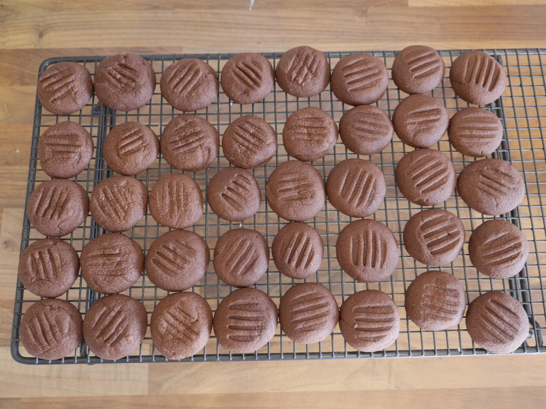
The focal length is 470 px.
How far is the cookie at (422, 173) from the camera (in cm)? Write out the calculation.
Opposite edges: (395, 177), (456, 177)
Physical span ≈ 5.2 cm
Span in pixels = 456 − 395 = 61 px
Distance = focal length × physical span ÷ span in pixels = 470 × 5.2 ÷ 61 = 40.1 cm
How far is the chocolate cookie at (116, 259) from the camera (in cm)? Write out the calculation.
Opposite edges: (80, 263), (144, 263)
Physical span ≈ 5.1 cm
Span in pixels = 144 − 80 = 64 px
Distance = focal length × physical span ÷ span in pixels = 470 × 5.1 ÷ 64 = 37.5 cm
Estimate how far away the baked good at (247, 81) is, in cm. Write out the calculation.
Opposite edges: (220, 78), (274, 78)
Physical span ≈ 4.8 cm
Span in pixels = 274 − 220 = 54 px
Distance = focal length × physical span ÷ span in pixels = 470 × 4.8 ÷ 54 = 41.8 cm
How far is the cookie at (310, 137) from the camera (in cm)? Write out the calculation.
Opposite edges: (282, 134), (338, 134)
Physical span ≈ 4.8 cm
Span in pixels = 338 − 282 = 56 px
Distance = focal length × physical span ÷ span in pixels = 470 × 4.8 ÷ 56 = 40.3 cm
